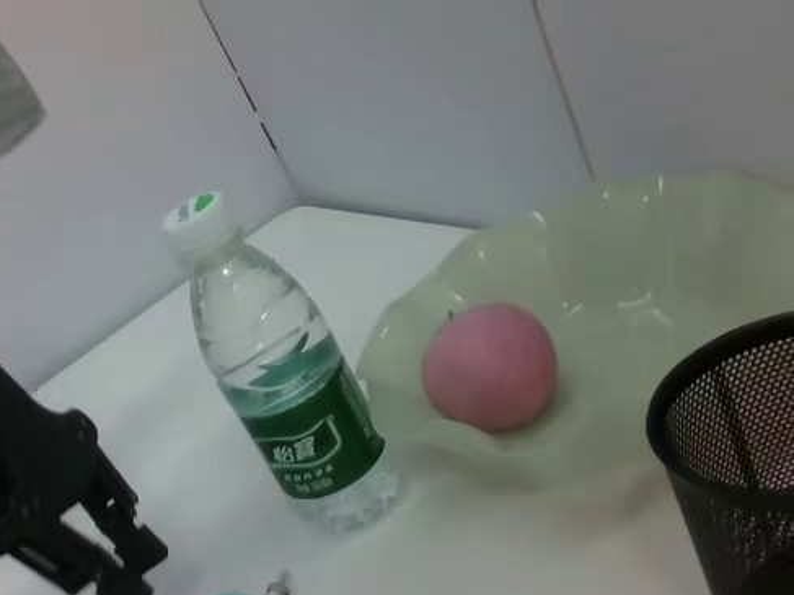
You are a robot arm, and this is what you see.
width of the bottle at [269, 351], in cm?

6

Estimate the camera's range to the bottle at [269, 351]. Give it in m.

0.45

